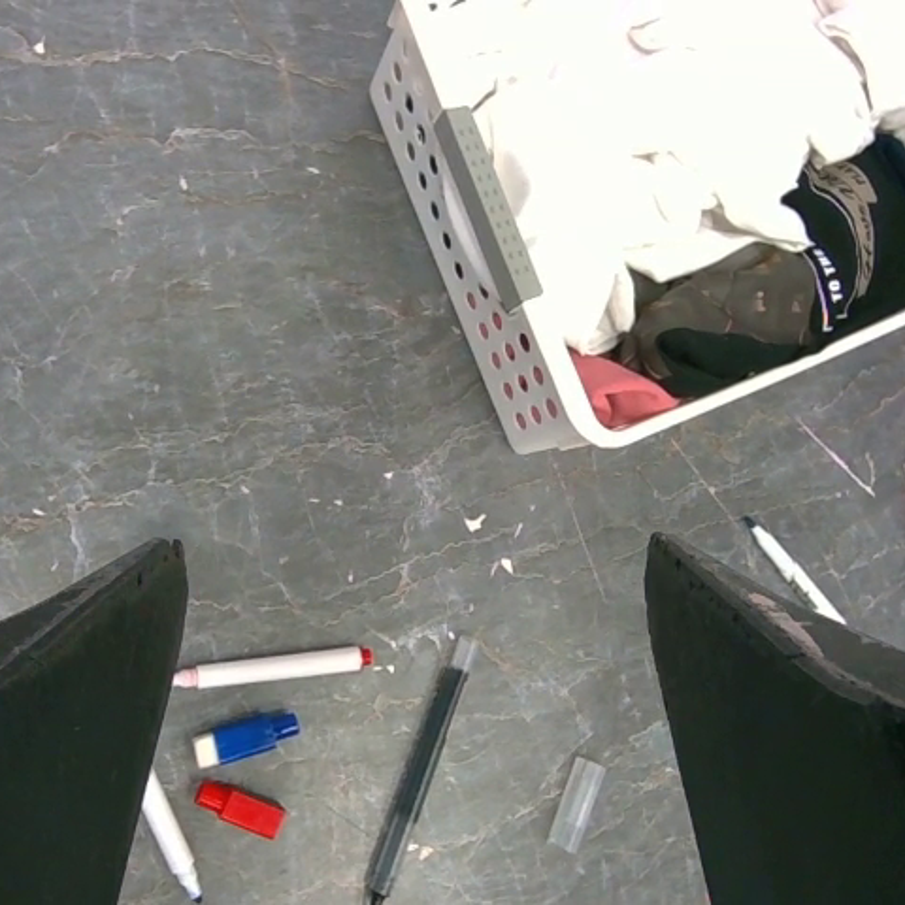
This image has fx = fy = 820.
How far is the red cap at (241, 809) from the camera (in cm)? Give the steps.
Physical size: about 3.4 cm
Endpoints: (198, 792), (279, 824)
Size in the image = sqrt((279 - 198)^2 + (824 - 792)^2) = 87 px
Depth = focal length * physical size / size in the image = 820 * 3.4 / 87 = 32.0 cm
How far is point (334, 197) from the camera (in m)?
0.378
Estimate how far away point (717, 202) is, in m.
0.343
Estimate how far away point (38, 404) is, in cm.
31.9
